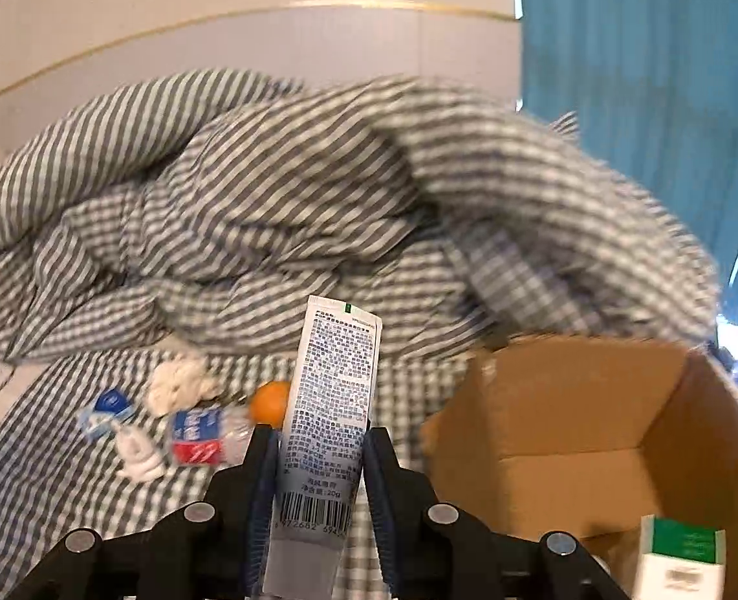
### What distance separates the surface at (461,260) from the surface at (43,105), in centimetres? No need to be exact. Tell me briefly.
162 cm or so.

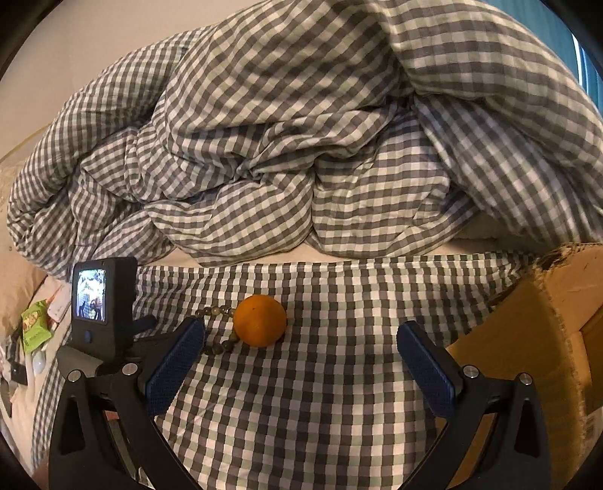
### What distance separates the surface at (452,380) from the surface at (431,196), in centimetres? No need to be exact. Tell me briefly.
22 cm or so.

